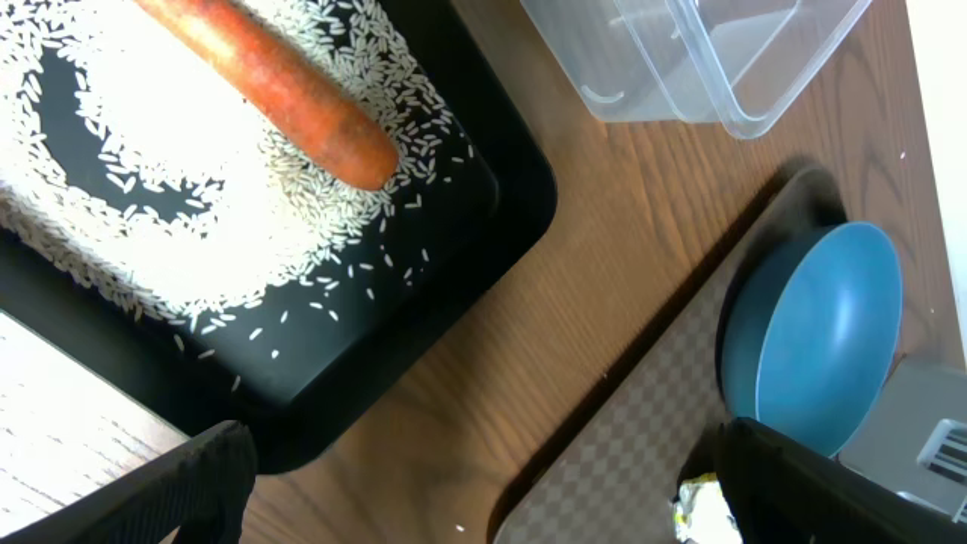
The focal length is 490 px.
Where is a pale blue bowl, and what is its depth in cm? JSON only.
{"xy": [813, 319], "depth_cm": 43.1}
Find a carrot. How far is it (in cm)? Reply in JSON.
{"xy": [263, 67], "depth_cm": 18.1}
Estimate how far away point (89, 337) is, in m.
0.174
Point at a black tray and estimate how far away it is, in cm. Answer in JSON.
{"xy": [304, 395], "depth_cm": 23.4}
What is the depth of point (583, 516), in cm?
34.5
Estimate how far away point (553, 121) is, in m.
0.278
